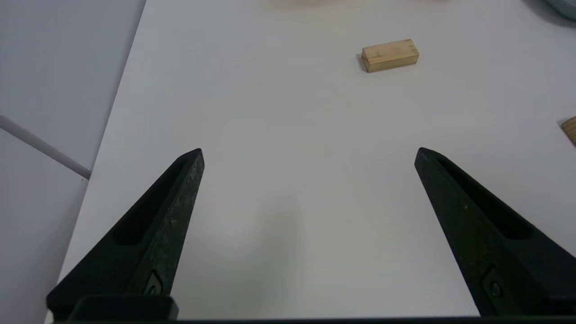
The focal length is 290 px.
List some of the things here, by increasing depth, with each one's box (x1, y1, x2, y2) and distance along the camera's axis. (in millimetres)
- wooden block: [561, 117, 576, 146]; 281 mm
- wooden block: [361, 39, 419, 72]; 343 mm

